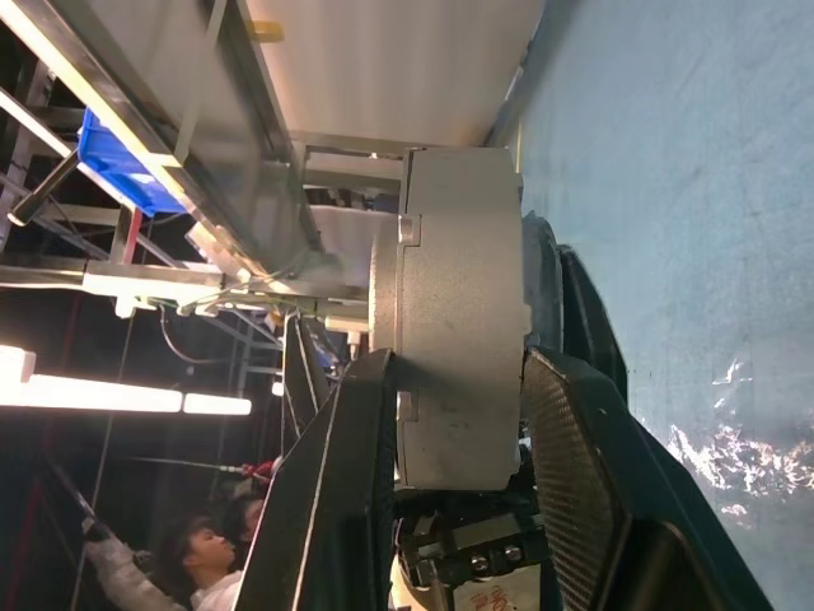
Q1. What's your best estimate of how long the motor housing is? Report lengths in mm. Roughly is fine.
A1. My estimate is 76 mm.

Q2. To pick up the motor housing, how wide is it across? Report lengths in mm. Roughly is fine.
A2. Somewhere near 33 mm.

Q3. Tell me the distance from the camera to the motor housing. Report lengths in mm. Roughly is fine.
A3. I'd estimate 100 mm.

